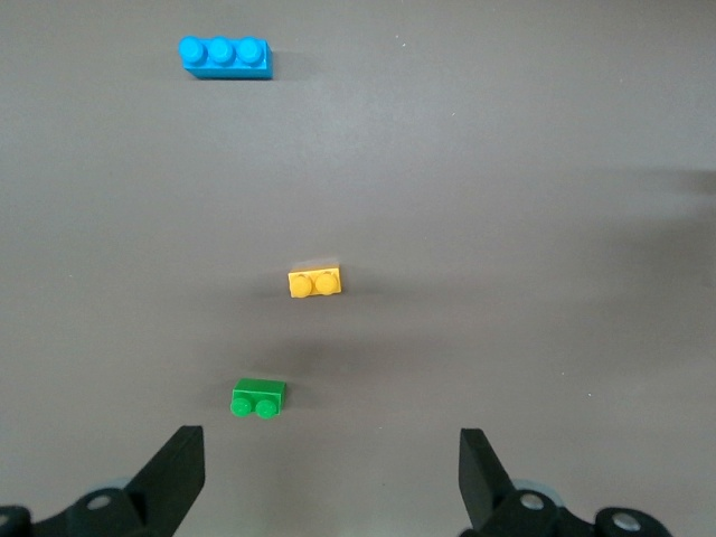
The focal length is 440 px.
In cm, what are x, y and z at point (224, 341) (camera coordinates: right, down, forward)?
(-18.5, 9.2, 58.3)

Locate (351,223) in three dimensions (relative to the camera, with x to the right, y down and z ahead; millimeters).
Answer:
(-12, -65, 560)

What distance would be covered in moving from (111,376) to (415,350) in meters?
0.417

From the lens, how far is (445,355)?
0.597 metres

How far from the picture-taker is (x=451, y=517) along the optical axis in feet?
2.114

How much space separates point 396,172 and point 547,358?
331mm

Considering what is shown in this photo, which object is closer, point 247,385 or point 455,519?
point 247,385

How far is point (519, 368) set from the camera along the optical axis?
604 mm

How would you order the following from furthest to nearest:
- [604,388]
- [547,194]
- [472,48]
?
[604,388]
[547,194]
[472,48]

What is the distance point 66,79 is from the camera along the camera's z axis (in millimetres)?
517

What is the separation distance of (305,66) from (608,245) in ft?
1.490

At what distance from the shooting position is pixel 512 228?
56.8 cm

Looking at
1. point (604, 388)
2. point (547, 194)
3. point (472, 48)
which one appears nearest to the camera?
point (472, 48)

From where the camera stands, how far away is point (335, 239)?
0.563 metres

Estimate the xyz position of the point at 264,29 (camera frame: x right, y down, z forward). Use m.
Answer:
(-0.116, -0.292, 0.515)

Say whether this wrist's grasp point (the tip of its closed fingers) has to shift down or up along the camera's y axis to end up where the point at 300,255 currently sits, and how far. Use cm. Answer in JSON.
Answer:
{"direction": "up", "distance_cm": 8.5}

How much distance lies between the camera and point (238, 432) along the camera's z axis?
1.995 ft

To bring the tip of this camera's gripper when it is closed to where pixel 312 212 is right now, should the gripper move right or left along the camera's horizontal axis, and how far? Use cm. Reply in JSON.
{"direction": "left", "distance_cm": 5.2}

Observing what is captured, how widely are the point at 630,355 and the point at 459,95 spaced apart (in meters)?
0.429

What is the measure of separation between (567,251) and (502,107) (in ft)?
0.676

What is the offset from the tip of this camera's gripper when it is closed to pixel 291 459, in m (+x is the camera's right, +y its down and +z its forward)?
(-0.090, 0.204, 0.454)

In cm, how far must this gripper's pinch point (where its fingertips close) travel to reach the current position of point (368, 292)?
41.5

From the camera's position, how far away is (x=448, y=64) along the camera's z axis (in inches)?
20.81

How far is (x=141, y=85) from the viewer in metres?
0.521

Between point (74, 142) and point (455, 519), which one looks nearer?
point (74, 142)

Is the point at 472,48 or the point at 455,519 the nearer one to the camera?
the point at 472,48

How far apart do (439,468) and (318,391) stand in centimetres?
21.3
